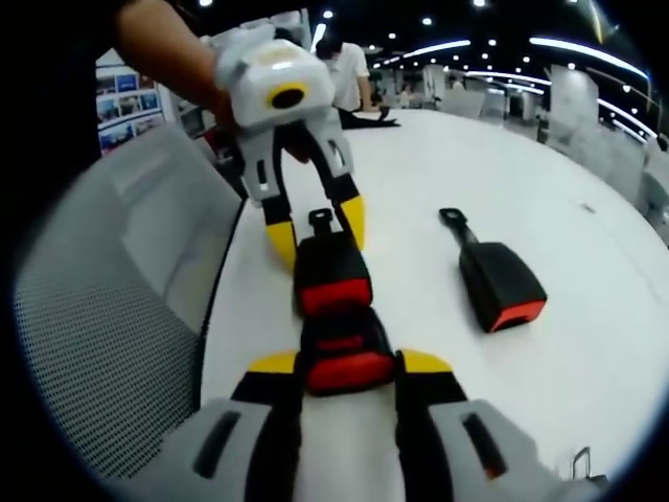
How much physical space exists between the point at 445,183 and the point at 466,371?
0.276 m

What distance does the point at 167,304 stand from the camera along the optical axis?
0.148 metres

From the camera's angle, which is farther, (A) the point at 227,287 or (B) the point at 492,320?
(A) the point at 227,287

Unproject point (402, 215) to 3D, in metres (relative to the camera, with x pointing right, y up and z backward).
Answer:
(0.069, 0.047, -0.242)

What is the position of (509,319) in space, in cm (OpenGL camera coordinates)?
(11.1, -4.1, -11.1)

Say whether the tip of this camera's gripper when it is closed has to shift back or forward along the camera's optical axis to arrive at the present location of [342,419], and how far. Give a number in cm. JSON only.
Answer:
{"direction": "back", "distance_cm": 2.5}

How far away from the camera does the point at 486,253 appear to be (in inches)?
5.69

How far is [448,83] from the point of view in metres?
3.667

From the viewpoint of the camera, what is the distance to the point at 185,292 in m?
0.174

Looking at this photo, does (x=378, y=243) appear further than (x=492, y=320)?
Yes

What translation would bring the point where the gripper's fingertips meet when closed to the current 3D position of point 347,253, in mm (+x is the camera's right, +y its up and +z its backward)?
(0, 64, -37)

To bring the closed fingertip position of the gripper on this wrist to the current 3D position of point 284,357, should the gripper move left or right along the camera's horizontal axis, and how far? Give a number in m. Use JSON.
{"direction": "left", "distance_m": 0.032}

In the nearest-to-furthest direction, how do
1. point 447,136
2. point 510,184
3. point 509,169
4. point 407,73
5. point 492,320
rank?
point 492,320 < point 510,184 < point 509,169 < point 447,136 < point 407,73

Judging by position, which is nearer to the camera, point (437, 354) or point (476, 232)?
point (437, 354)

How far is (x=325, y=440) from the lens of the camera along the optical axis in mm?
91

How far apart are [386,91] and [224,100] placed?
20.678 feet

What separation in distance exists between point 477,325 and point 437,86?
6.058 meters

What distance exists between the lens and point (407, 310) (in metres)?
0.151

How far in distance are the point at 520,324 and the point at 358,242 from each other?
0.154 meters

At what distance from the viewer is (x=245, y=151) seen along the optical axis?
0.152 meters

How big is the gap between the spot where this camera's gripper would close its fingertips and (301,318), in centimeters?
4.9

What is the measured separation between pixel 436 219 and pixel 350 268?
0.456 ft

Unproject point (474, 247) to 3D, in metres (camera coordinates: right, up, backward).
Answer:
(0.106, 0.008, -0.155)

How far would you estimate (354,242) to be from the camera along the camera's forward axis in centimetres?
18.0

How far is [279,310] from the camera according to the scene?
0.165 m

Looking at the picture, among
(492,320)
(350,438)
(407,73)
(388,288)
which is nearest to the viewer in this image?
(350,438)

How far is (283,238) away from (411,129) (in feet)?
2.321
